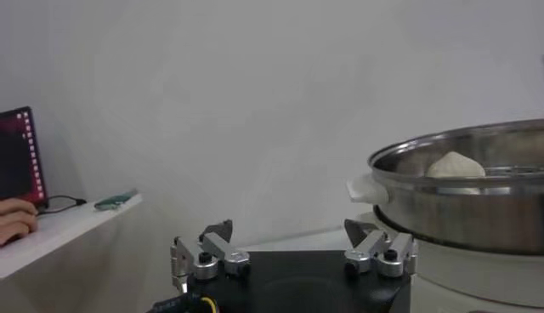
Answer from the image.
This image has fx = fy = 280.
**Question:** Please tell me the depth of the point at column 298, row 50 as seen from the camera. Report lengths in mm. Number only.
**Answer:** 654

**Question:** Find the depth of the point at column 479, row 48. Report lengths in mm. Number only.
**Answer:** 618

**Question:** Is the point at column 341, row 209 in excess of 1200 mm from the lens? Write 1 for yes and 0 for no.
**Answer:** 0

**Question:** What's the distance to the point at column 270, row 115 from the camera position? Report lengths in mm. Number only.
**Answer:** 688

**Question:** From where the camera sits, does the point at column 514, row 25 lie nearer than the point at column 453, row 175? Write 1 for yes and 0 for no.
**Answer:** 0

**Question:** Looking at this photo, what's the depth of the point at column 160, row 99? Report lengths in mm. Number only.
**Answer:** 700

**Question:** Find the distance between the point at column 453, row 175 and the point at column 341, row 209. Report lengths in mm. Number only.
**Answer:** 335

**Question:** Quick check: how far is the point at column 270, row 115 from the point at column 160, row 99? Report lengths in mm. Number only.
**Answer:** 280

